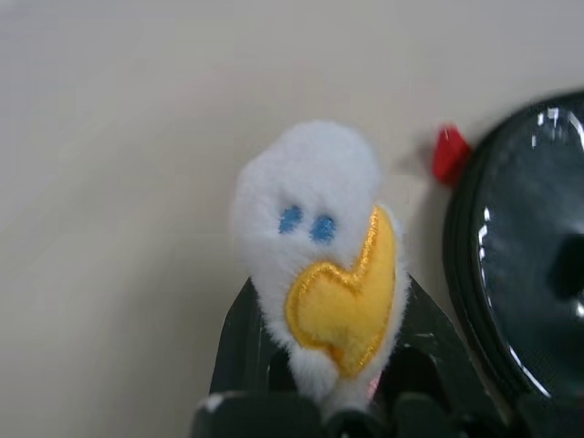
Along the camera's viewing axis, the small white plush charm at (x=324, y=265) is 63 millimetres out.
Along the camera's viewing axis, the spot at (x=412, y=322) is 68 millimetres out.
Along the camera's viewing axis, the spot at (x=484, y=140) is 163 millimetres out.
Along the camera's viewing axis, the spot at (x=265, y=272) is 66 millimetres out.
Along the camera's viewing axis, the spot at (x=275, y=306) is 64 millimetres out.
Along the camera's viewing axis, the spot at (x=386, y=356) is 63 millimetres out.
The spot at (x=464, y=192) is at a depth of 148 millimetres.
